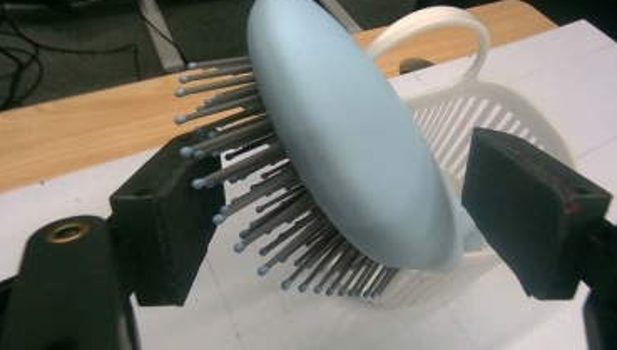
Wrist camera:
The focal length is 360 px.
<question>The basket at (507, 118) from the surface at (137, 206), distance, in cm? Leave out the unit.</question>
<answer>22.1</answer>
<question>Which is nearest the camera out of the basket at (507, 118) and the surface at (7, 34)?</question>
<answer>basket at (507, 118)</answer>
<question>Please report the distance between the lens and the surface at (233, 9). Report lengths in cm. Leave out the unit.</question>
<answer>152.9</answer>
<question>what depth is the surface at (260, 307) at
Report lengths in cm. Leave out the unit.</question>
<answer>21.7</answer>
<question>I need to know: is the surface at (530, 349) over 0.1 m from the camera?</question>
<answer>yes</answer>
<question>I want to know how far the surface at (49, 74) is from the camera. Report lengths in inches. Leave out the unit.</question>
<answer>48.2</answer>
